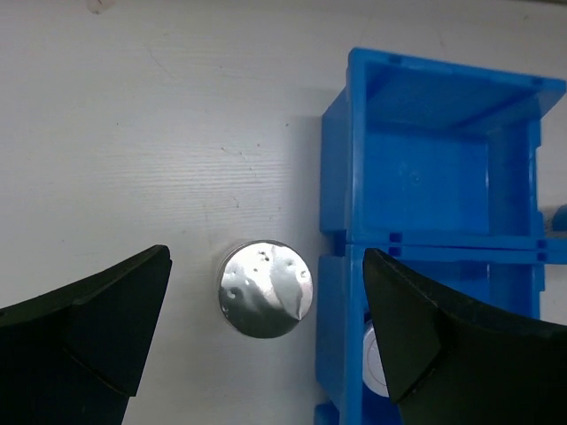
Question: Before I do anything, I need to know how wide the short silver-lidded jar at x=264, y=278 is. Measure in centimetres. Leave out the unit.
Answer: 5.5

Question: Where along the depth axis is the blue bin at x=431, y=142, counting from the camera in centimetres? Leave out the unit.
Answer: 39.9

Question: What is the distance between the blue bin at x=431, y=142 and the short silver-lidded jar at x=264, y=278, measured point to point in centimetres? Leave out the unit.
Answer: 29.7

